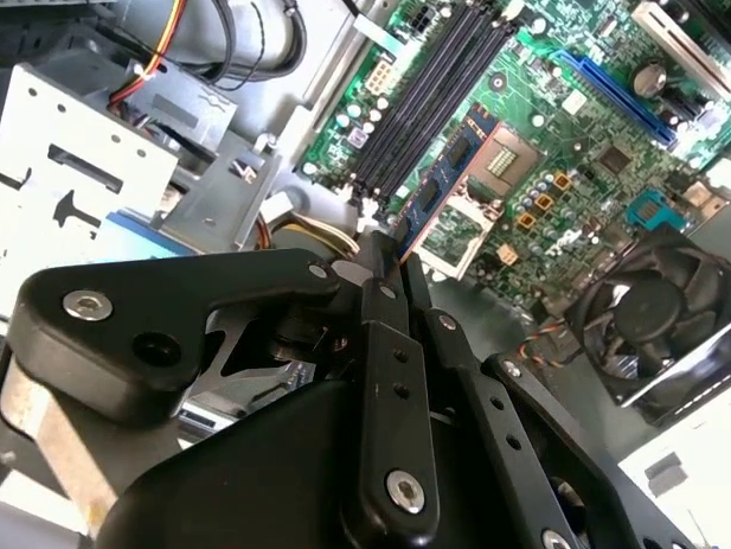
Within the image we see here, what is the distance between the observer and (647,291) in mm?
290

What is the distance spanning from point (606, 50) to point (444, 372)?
29.0cm

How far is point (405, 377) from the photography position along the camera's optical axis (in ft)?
0.278

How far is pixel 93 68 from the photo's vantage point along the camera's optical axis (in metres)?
0.262

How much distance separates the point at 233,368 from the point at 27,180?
0.147m

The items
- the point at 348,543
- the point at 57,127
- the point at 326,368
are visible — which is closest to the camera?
the point at 348,543

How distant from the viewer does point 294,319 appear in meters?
0.103

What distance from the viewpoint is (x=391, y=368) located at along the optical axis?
8.6cm

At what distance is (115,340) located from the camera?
0.219 feet

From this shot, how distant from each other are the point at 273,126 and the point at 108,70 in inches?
4.15

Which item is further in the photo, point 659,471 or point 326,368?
point 659,471

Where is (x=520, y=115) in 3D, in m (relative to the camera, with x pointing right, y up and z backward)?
(0.106, 0.108, -0.317)

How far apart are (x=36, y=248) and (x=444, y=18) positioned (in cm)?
25.4

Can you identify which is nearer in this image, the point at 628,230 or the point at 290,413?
the point at 290,413

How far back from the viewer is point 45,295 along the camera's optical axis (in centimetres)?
6.7

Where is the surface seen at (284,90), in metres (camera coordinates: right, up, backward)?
(-0.055, 0.126, -0.322)

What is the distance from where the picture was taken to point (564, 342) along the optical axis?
0.354 metres

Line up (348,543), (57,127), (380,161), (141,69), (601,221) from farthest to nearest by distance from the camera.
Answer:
(601,221)
(380,161)
(141,69)
(57,127)
(348,543)

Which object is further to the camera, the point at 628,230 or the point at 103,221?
the point at 628,230

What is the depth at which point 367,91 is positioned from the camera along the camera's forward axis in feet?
1.005

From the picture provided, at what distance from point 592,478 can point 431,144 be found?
0.272m

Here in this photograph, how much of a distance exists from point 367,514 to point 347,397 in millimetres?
27

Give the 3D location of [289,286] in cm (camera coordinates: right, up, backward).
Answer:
(-1.6, -0.2, -9.8)
